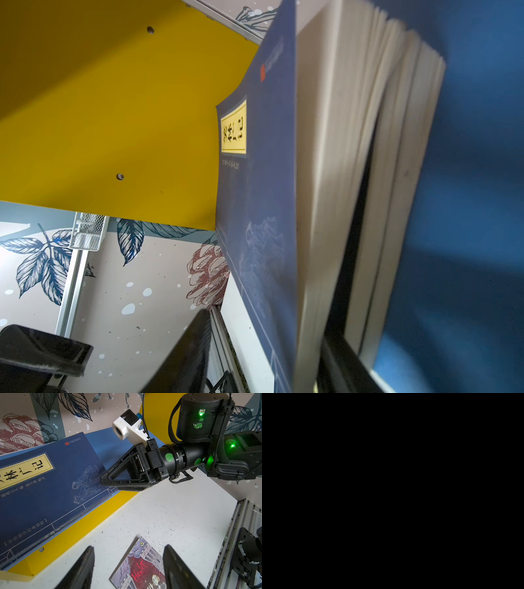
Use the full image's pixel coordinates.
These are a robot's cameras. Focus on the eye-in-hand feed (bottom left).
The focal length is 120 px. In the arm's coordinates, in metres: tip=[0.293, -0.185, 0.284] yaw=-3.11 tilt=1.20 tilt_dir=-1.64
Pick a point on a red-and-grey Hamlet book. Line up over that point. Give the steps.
Red-and-grey Hamlet book: pixel (141, 566)
Where the gripper would land: (99, 581)
Gap right in the picture ≈ 0.107 m
Gap up in the picture ≈ 0.030 m
Picture right, in the arm's axes = (cos(yaw), sin(yaw)) = (cos(-3.11), sin(-3.11)) = (-1.000, -0.032)
Picture up, in the arm's axes = (-sin(yaw), cos(yaw)) = (0.032, -1.000)
Move = gap right × picture right + gap up × picture up = 0.107 × (-1.000, -0.032) + 0.030 × (0.032, -1.000) = (-0.106, -0.033) m
Goal = tip + move = (0.293, -0.185) + (-0.106, -0.033) = (0.187, -0.218) m
Length of the move = √((-0.106)² + (-0.033)²) = 0.111 m
Already lined up (within 0.02 m)? 0.111 ≥ 0.02, so no
